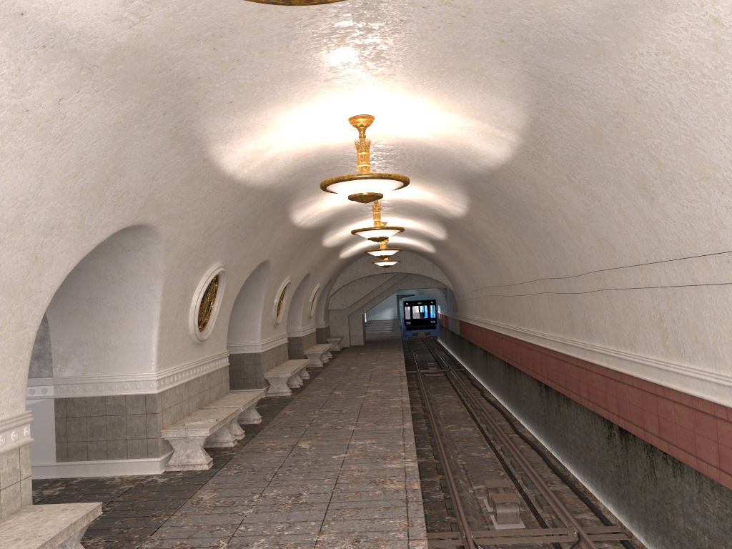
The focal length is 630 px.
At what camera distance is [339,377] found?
54.3ft

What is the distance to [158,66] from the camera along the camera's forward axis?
4399mm

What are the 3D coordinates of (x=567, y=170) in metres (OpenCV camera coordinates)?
(2.03, -1.05, 6.39)

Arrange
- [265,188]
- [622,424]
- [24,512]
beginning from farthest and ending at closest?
[265,188] → [622,424] → [24,512]

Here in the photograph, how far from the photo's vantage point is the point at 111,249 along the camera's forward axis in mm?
7135

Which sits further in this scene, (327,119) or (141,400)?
(141,400)

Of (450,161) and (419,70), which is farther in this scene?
(450,161)

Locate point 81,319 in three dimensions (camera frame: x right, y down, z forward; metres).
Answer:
(-3.49, 0.56, 7.77)

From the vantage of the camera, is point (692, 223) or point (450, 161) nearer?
point (692, 223)

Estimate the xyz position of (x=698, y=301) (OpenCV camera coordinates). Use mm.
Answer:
(2772, 223, 5281)

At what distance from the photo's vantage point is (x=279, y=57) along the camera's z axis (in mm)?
5072

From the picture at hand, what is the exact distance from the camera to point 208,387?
32.3 feet

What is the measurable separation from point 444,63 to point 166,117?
2.33 meters

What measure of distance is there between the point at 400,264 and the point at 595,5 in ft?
74.1

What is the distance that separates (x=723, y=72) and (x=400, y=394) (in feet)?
33.8

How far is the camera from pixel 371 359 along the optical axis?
2137 centimetres

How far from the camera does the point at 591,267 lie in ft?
25.3

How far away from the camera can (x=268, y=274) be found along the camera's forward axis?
13.2 metres

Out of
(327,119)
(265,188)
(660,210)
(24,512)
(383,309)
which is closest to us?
(24,512)

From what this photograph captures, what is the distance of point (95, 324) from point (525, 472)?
7111 millimetres

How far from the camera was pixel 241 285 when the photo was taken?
11305 millimetres

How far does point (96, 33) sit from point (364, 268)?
22676 millimetres

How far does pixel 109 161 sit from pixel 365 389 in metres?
9.89
